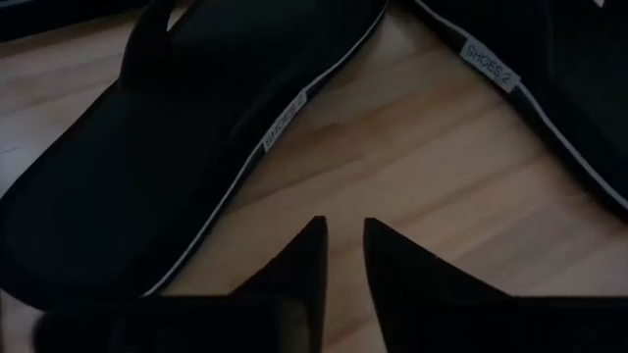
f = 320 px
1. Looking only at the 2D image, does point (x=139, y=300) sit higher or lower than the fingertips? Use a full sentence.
In the 2D image, point (x=139, y=300) appears lower than the fingertips.
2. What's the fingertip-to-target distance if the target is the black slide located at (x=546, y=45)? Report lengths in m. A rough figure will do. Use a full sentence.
Measured from the fingertips, the black slide located at (x=546, y=45) is 0.16 m away.
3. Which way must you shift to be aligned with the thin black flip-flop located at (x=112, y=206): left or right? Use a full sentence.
Relative to my fingers, the thin black flip-flop located at (x=112, y=206) is on my left.
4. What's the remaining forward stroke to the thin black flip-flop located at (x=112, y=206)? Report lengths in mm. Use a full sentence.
Along the tool axis, the thin black flip-flop located at (x=112, y=206) sits beyond the tool tip by 21 mm.
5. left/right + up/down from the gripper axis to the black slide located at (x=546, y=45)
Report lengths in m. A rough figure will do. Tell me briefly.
It's 0.11 m to the right and 0.07 m up.
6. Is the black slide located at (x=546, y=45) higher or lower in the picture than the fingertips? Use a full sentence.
In the picture, the black slide located at (x=546, y=45) appears higher than the fingertips.
